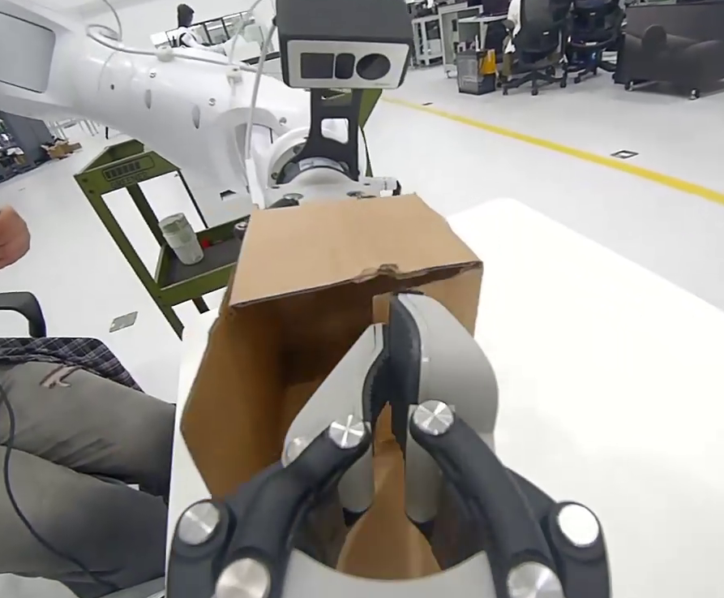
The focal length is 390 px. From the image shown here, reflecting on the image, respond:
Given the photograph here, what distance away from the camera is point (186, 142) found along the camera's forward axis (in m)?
0.366

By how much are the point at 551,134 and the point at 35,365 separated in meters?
3.350

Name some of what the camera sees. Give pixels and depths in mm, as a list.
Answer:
- dark cushioned bench (699,44): 2875 mm
- green metal trolley (131,174): 838 mm

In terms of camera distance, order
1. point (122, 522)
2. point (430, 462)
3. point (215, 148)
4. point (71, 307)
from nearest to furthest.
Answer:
point (430, 462)
point (215, 148)
point (122, 522)
point (71, 307)

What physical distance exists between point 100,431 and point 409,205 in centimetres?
67.8

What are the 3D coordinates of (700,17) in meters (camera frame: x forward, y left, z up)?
(2.800, -2.721, 2.318)

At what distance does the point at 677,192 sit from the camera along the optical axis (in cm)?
182.2

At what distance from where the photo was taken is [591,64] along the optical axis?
399.3 centimetres

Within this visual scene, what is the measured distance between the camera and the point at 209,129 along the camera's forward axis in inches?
13.58

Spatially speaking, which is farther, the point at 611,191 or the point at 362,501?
the point at 611,191

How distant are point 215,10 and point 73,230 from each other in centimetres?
400.6

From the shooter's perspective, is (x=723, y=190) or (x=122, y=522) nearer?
(x=122, y=522)

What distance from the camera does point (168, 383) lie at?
57.97 inches

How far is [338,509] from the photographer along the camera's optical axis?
0.080 m

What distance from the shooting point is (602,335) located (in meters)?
0.386

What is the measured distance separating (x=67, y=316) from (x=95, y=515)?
6.406 feet

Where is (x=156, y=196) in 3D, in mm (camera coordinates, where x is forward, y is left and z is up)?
(3260, 1641, 792)

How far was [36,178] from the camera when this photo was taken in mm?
4494
